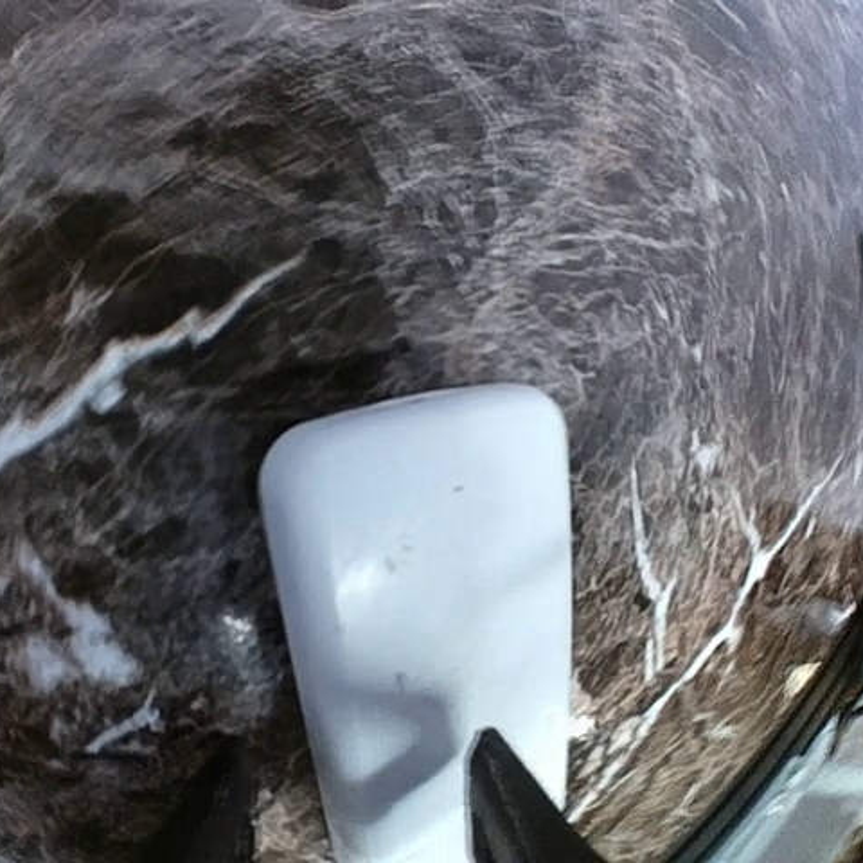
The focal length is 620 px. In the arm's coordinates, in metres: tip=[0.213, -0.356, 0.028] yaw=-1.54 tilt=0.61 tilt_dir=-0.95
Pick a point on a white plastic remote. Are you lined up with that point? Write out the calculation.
White plastic remote: pixel (418, 576)
Where the gripper would land if it went straight down: (362, 760)
Gap right in the image ≈ 0.007 m
Gap up in the image ≈ 0.033 m
Image right, in the arm's axes = (cos(yaw), sin(yaw)) = (cos(-1.54), sin(-1.54)) = (0.031, -1.000)
Image up, in the arm's axes = (-sin(yaw), cos(yaw)) = (1.000, 0.031)
Move = gap right * image right + gap up * image up = 0.007 * (0.031, -1.000) + 0.033 * (1.000, 0.031) = (0.033, -0.006) m
New position = tip + move = (0.213, -0.356) + (0.033, -0.006) = (0.246, -0.362) m
Length of the move = sqrt(0.033^2 + (-0.006)^2) = 0.034 m
Lined up (within 0.02 m)? 0.034 >= 0.02, so no
